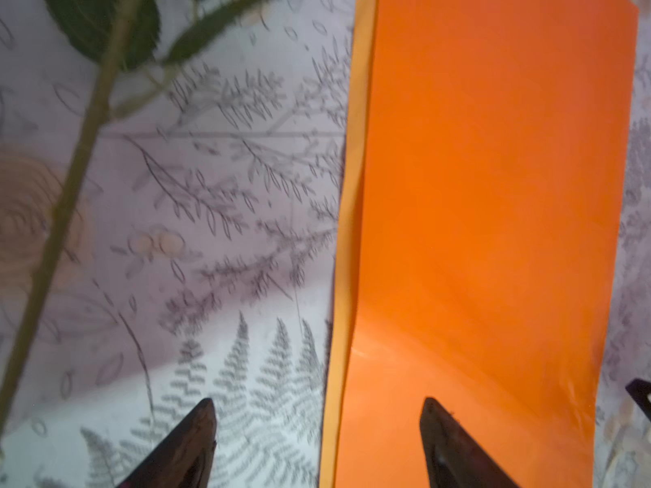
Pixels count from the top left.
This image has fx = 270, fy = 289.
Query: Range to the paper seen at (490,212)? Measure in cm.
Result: 18.8 centimetres
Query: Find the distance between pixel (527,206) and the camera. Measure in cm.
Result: 20.7 centimetres
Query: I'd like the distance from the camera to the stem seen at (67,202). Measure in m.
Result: 0.092 metres
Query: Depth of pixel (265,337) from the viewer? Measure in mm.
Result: 124 millimetres
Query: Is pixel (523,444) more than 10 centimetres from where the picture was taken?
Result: yes
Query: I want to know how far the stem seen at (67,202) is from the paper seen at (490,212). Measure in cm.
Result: 22.2 centimetres
